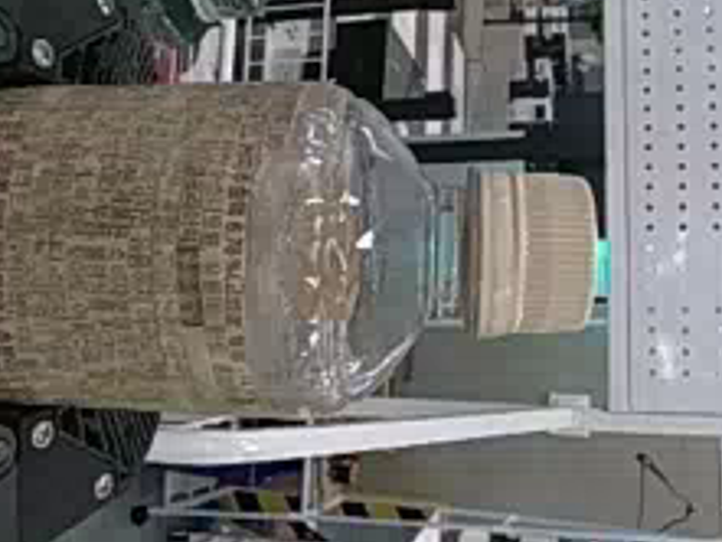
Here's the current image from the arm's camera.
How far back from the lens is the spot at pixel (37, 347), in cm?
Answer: 12 centimeters
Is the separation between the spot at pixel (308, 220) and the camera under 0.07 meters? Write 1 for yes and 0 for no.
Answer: 0
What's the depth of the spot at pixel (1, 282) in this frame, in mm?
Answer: 113 millimeters
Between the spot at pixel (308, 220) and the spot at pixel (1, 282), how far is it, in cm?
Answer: 5 centimeters
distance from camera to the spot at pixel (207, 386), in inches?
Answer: 5 inches
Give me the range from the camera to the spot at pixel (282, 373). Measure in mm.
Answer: 114 millimeters
